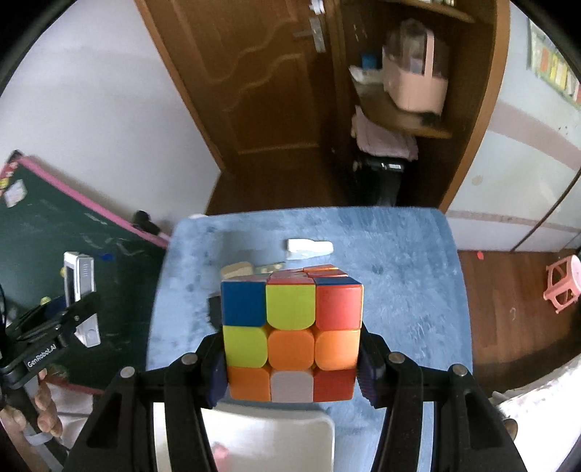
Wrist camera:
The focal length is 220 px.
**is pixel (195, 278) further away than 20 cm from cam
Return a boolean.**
true

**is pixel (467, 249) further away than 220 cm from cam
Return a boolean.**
false

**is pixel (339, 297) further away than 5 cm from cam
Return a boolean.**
true

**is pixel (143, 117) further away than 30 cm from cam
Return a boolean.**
true

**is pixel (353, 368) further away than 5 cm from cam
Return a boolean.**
true

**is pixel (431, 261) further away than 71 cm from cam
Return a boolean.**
false

